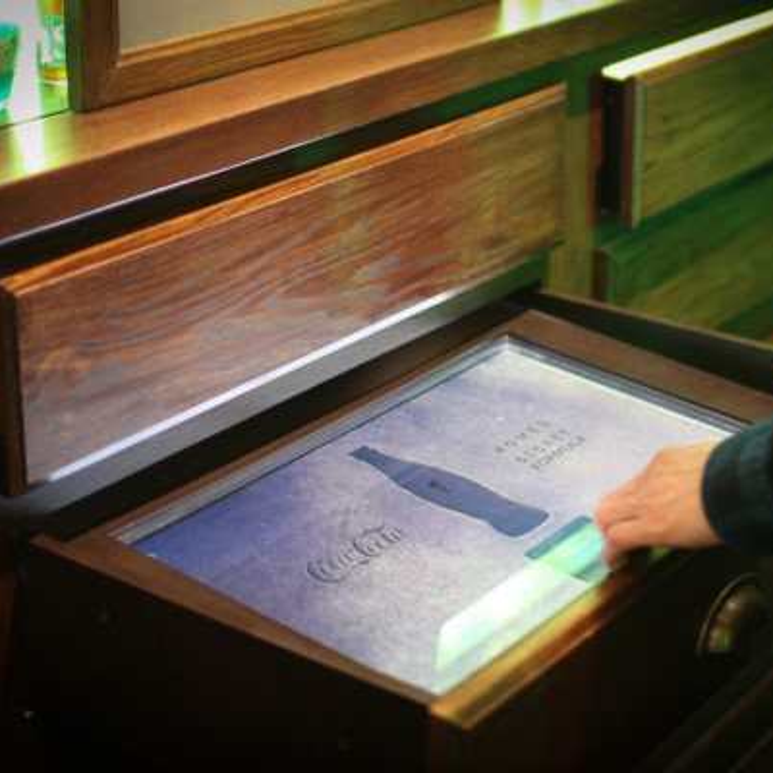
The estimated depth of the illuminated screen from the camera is 2.10 m.
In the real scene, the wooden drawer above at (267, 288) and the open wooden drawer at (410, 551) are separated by 0.29 m, point to point.
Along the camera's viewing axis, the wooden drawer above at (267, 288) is 2.10 m out.
